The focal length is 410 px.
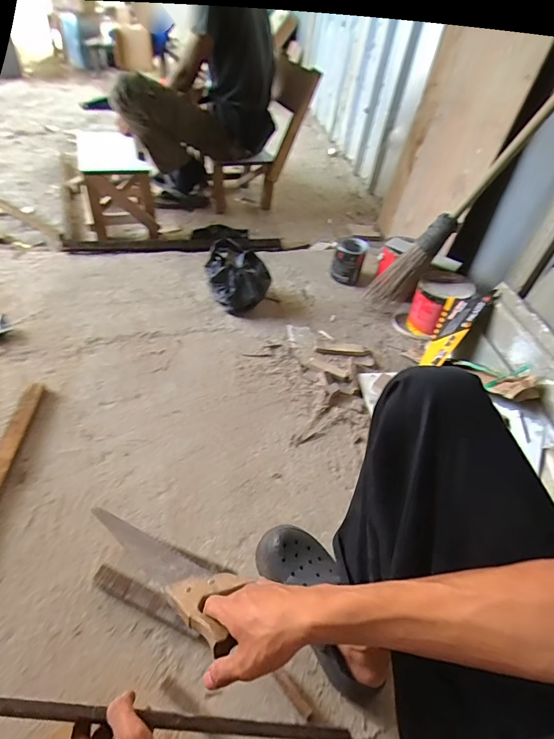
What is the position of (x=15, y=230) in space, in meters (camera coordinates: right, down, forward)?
(-0.973, -0.515, 1.522)

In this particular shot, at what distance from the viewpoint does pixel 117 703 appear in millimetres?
393

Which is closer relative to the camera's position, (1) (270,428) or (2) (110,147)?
(1) (270,428)

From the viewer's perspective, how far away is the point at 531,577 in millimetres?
313

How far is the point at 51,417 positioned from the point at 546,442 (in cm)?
108.1

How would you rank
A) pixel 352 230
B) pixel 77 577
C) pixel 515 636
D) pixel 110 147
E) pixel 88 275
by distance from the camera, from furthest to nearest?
pixel 352 230 > pixel 110 147 > pixel 88 275 > pixel 77 577 > pixel 515 636

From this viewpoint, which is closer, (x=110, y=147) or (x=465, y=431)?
(x=465, y=431)

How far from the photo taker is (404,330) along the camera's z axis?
4.105ft

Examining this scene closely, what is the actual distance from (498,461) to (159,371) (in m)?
0.838

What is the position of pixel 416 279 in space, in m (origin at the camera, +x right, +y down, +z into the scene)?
(0.397, -0.258, 1.170)

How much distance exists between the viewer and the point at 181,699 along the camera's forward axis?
0.601 metres

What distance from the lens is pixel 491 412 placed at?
1.334 feet

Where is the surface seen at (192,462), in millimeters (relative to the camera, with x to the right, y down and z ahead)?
(-180, 197, 871)

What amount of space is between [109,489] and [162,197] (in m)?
1.419

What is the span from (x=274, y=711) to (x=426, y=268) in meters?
1.061

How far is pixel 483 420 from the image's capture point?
0.399 metres

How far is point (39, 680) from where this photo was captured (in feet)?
1.974

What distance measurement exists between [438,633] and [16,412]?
0.914 meters

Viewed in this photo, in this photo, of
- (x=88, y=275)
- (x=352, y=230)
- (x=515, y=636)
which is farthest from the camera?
(x=352, y=230)

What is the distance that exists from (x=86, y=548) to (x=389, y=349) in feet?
2.952

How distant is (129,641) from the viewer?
651 mm

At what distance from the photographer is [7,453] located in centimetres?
81.6
